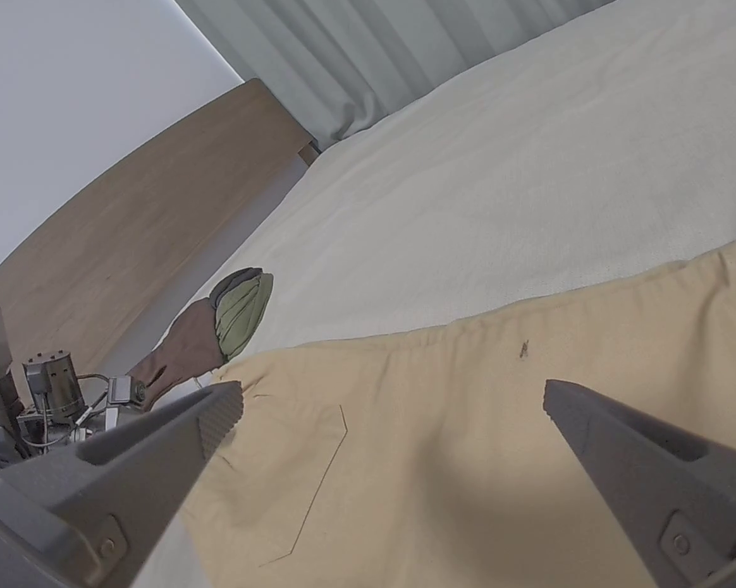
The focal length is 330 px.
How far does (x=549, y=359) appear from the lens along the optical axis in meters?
0.158

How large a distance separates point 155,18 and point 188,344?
1411 mm

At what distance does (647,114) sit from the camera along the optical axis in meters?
0.225

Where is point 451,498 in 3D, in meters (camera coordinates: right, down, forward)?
(0.038, 0.100, 0.147)

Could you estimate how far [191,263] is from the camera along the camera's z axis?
1.006 meters

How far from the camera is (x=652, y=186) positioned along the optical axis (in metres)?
0.185

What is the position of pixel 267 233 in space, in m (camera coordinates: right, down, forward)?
(-0.285, -0.163, 0.896)

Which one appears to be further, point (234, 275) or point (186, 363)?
point (234, 275)

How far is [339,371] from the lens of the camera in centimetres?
25.9

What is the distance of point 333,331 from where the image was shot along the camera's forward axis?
359 mm

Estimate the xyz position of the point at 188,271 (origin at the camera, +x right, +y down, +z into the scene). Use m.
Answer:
(-0.581, -0.054, 0.997)

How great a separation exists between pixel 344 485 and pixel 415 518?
0.168ft

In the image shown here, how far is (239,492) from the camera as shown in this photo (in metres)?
0.231

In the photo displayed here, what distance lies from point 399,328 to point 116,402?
303 mm

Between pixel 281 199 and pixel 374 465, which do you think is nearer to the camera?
pixel 374 465

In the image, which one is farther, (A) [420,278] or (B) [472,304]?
(A) [420,278]

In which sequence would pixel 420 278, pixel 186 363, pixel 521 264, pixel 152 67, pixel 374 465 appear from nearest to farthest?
1. pixel 374 465
2. pixel 521 264
3. pixel 420 278
4. pixel 186 363
5. pixel 152 67

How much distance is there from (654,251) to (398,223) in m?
0.310

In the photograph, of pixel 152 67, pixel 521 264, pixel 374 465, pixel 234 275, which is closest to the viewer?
pixel 374 465

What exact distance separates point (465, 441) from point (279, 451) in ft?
0.480

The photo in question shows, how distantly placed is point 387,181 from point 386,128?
48.5cm

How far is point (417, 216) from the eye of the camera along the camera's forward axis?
40.8 centimetres

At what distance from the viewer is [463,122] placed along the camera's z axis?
21.47 inches
